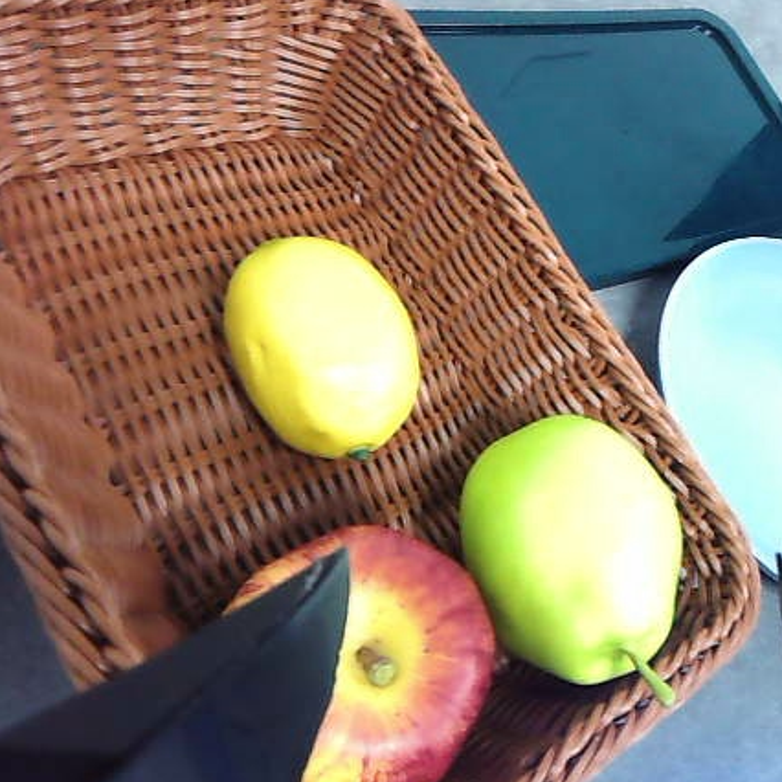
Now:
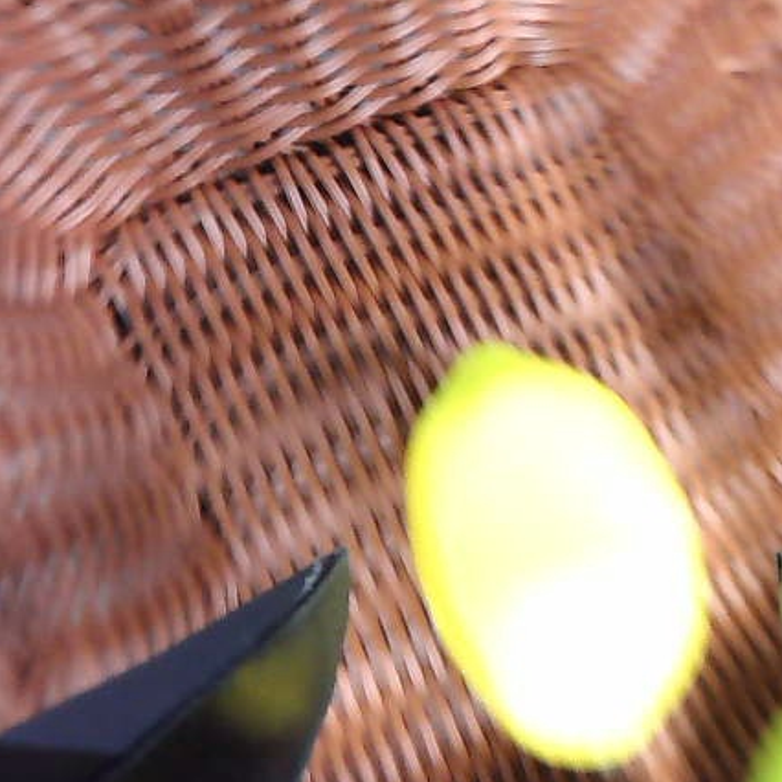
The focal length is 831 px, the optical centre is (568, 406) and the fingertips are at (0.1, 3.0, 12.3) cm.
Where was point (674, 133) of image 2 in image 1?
[379, 172]
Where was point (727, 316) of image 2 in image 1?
[425, 272]
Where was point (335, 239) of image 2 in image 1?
[160, 211]
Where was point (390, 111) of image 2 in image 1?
[193, 145]
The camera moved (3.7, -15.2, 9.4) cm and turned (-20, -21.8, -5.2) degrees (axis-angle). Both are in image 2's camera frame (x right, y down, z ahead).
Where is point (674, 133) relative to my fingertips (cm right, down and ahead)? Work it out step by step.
Match in image 1: (379, 172)
Lens distortion: small
Without the rotation = (379, 172) rotated by (20, 21.8, 5.2) degrees = (739, -195)
Parallax in y = -195 - 133 = -328 px
Pixels from centre = -195 - 406 = -601 px
Depth = (focal length · move down - pixels from centre · move ahead) / parallax = (831 · (-15.2) - (-601) · 9.4) / (-328) = (-12631.2 - (-5649.4)) / (-328) = -6981.8 / (-328) = 21.3 cm
Right of the camera = (x - centre x) · depth / focal length = (674 - 568) · 21.3 / 831 = 2.7 cm
Down from the camera = (y - centre y) · depth / focal length = (133 - 406) · 21.3 / 831 = -7.0 cm
Offset = (right, down, depth) - fingertips = (2.7, -7.0, 21.3) - (0.1, 3.0, 12.3) = (2.6, -10.0, 9.0) cm
Between the fingers? no
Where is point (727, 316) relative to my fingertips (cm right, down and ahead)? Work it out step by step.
Match in image 1: (425, 272)
Lens distortion: small
Without the rotation = (425, 272) rotated by (20, 21.8, 5.2) degrees = (780, -64)
Parallax in y = -64 - 316 = -380 px
Pixels from centre = -64 - 406 = -470 px
Depth = (focal length · move down - pixels from centre · move ahead) / parallax = (831 · (-15.2) - (-470) · 9.4) / (-380) = (-12631.2 - (-4418)) / (-380) = -8213.2 / (-380) = 21.6 cm
Right of the camera = (x - centre x) · depth / focal length = (727 - 568) · 21.6 / 831 = 4.1 cm
Down from the camera = (y - centre y) · depth / focal length = (316 - 406) · 21.6 / 831 = -2.3 cm
Offset = (right, down, depth) - fingertips = (4.1, -2.3, 21.6) - (0.1, 3.0, 12.3) = (4.0, -5.3, 9.3) cm
Between the fingers? no
